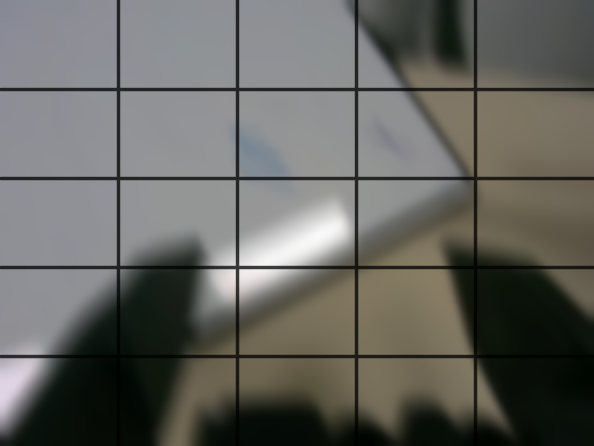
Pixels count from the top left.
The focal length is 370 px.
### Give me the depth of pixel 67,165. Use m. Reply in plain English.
The distance from the camera to pixel 67,165 is 0.157 meters.

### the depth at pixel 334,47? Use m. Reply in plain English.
The distance between the lens and pixel 334,47 is 0.248 meters.

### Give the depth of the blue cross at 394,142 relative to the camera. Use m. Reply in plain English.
The blue cross at 394,142 is at a depth of 0.235 meters.

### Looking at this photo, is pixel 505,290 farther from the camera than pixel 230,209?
no

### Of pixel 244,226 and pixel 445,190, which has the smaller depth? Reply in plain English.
From the camera's viewpoint, the closer of pixel 244,226 and pixel 445,190 is pixel 244,226.

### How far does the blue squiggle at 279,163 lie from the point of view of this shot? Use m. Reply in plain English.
The blue squiggle at 279,163 sits 0.197 meters from the camera.

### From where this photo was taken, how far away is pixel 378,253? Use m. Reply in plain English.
Pixel 378,253 has a depth from the camera of 0.211 meters.

